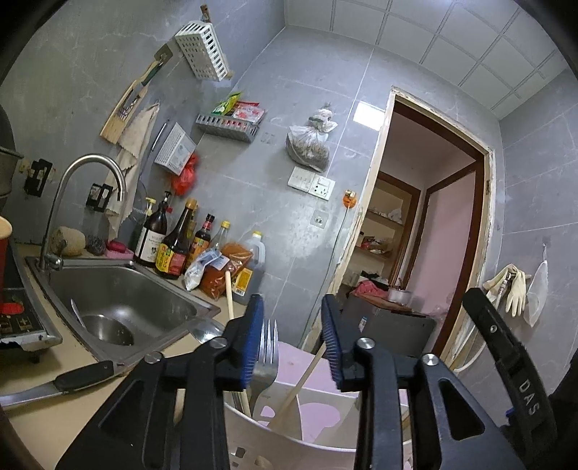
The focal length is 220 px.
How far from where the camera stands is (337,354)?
7.4 centimetres

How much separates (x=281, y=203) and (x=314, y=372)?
1.997 ft

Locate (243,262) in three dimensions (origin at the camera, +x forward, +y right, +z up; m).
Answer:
(0.717, -0.154, -0.061)

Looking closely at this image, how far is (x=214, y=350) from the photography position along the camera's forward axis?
0.075 metres

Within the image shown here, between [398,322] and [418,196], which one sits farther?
[418,196]

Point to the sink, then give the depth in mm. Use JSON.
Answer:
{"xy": [119, 307], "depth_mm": 490}

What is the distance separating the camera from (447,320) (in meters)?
0.897

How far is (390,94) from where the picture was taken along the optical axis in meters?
0.874

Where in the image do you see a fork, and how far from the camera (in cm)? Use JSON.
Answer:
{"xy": [267, 358], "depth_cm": 16.3}

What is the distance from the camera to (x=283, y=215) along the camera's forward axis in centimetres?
83.4

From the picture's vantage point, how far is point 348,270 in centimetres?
213.2

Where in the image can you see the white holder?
[289,434]

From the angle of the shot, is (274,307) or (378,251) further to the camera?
(378,251)

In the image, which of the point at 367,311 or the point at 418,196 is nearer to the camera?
the point at 367,311

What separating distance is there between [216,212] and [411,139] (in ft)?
6.084

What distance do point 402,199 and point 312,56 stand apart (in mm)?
1788

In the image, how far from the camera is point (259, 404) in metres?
0.149

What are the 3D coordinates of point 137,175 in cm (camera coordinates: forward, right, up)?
(53.5, -46.6, 21.0)

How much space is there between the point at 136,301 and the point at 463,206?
1.948 m

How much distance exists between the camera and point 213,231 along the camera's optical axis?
835mm
